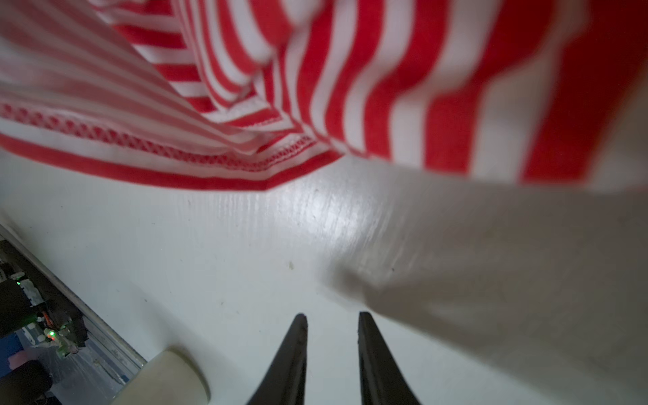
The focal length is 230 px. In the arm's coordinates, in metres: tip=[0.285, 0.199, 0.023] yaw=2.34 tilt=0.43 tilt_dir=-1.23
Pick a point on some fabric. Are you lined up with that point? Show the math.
Fabric: at (217, 95)
Spot straight below the gripper: (340, 302)
Gap right in the picture ~ -0.032 m
Gap up in the picture ~ 0.085 m
Picture right, in the arm's axes = (cos(yaw), sin(yaw)) = (cos(2.34), sin(2.34)) = (-0.696, 0.718)
Picture up, in the arm's axes = (-sin(yaw), cos(yaw)) = (-0.718, -0.696)
Move = gap right * picture right + gap up * picture up = -0.032 * (-0.696, 0.718) + 0.085 * (-0.718, -0.696) = (-0.039, -0.082) m
Goal = tip + move = (0.285, 0.199) + (-0.039, -0.082) = (0.246, 0.117) m
Length of the move = sqrt((-0.039)**2 + (-0.082)**2) = 0.091 m
Lined up (within 0.02 m)? 0.091 >= 0.02, so no
